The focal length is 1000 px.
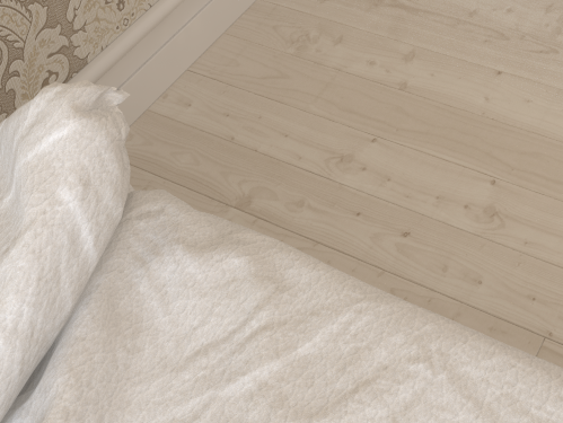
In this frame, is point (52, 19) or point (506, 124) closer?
point (52, 19)

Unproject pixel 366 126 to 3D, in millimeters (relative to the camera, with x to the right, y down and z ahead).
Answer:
(136, -134, 1597)

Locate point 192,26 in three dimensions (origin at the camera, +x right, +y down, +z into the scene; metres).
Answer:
(-0.16, -0.32, 1.71)

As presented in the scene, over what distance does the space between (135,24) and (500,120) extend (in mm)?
605

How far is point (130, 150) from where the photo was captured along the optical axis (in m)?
1.63

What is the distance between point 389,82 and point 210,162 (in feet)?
1.09

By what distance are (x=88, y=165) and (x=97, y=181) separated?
13mm

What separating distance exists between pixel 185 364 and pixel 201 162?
85 cm

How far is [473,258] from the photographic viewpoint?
4.60ft

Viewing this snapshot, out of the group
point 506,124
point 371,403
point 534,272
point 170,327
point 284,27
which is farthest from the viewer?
point 284,27

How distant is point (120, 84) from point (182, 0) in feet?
0.58

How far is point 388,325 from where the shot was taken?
0.77 metres

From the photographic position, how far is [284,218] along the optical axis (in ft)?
4.90

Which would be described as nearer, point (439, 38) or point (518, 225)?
point (518, 225)

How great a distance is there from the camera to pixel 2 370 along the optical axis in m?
0.70

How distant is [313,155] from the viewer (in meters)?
1.57

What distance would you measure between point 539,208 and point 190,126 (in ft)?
1.90

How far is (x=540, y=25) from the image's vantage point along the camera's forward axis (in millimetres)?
1705

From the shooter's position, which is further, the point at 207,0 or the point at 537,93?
the point at 207,0

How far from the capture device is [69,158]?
0.74 meters

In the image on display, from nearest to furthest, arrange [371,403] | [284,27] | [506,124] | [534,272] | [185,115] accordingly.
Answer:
[371,403] → [534,272] → [506,124] → [185,115] → [284,27]

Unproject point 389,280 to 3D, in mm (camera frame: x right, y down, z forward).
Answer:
(149, 93, 1397)

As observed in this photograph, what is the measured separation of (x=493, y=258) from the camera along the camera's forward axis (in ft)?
4.58
